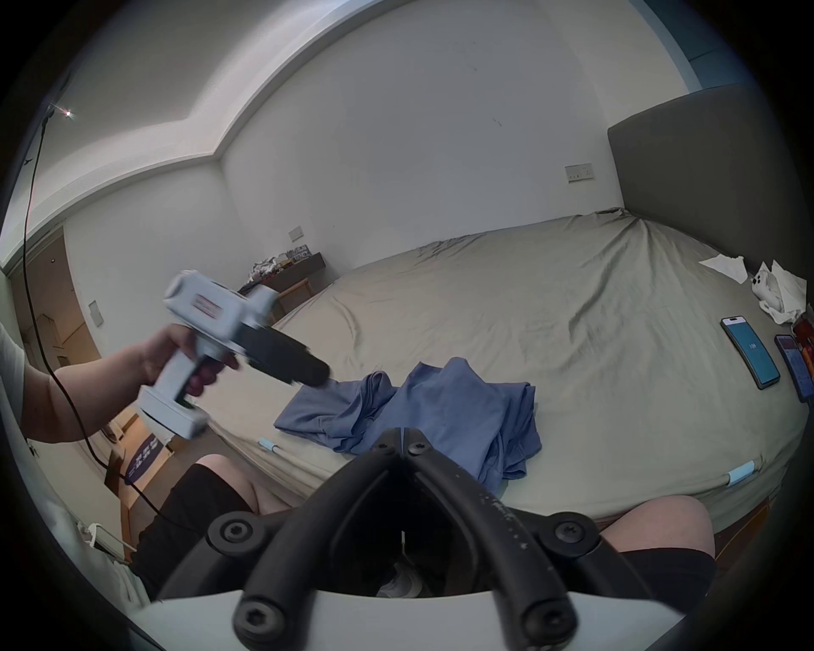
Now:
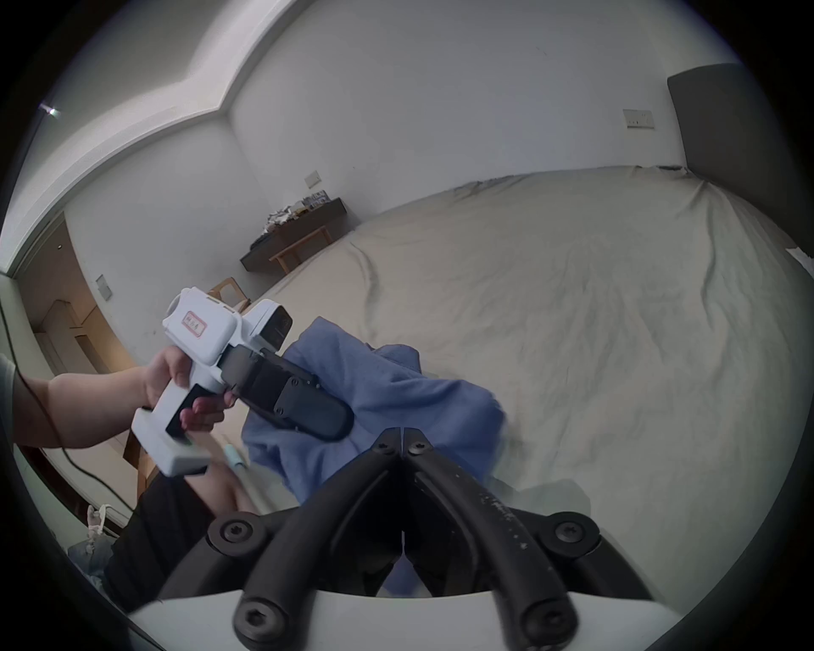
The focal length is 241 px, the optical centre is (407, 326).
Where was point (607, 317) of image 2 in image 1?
[497, 344]
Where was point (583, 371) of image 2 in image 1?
[476, 372]
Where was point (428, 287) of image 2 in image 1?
[396, 334]
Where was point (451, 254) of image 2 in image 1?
[412, 310]
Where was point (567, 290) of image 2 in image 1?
[478, 331]
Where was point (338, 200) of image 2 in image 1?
[319, 254]
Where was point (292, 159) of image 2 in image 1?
[278, 213]
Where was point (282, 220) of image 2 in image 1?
[267, 270]
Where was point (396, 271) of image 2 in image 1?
[373, 323]
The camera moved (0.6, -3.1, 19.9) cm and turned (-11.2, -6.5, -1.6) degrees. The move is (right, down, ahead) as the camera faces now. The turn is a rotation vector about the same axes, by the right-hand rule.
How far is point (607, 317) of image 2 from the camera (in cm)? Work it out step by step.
In image 1: (497, 344)
Lens distortion: too large to triangulate
Depth by eye ≈ 18.6 cm
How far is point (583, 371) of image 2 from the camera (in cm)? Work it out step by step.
In image 1: (476, 372)
Lens distortion: too large to triangulate
Depth by eye ≈ 16.2 cm
